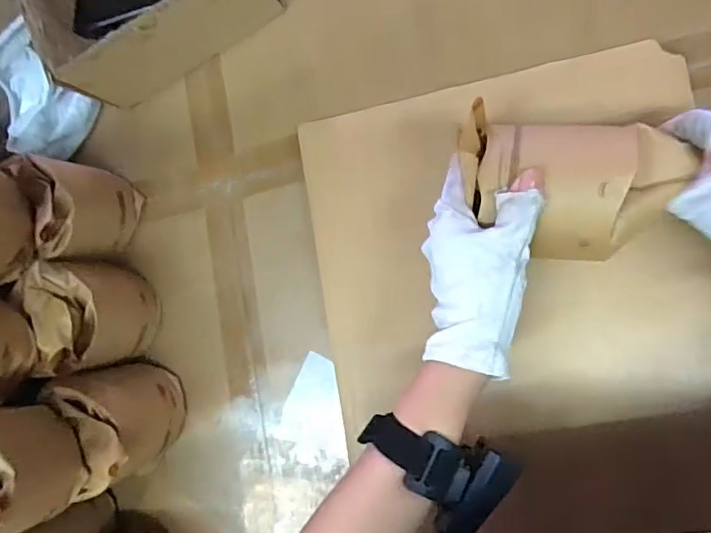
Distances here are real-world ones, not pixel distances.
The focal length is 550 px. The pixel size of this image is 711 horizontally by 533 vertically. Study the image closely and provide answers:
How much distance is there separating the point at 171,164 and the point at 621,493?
19.50 inches

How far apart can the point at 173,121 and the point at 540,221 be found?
0.38 m

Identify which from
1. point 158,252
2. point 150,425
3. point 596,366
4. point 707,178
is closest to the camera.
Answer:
point 707,178

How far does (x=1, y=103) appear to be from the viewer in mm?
567

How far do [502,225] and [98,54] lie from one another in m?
0.36

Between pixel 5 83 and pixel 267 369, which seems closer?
pixel 267 369

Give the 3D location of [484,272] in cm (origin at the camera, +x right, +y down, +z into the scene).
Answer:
(8.1, 0.4, 34.0)

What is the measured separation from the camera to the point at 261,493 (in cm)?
50.3

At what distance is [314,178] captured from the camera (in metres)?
0.48

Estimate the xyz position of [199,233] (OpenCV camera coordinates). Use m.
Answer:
(-0.149, -0.032, 0.535)

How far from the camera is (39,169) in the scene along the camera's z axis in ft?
1.50

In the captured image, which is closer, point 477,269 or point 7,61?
point 477,269

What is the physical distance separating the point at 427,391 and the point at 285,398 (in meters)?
0.20

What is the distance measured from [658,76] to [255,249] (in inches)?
14.53

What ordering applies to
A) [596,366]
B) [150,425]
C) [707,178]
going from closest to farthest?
[707,178] < [596,366] < [150,425]

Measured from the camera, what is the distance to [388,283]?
462 millimetres

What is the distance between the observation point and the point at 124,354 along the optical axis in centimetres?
49.9

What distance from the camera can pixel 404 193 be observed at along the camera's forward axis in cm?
46.0

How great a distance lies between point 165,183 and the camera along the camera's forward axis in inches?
21.71

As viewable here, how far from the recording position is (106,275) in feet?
1.60

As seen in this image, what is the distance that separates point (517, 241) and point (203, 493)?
1.258ft

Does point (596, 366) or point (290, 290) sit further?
point (290, 290)

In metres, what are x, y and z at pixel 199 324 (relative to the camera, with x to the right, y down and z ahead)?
(-0.147, 0.054, 0.530)
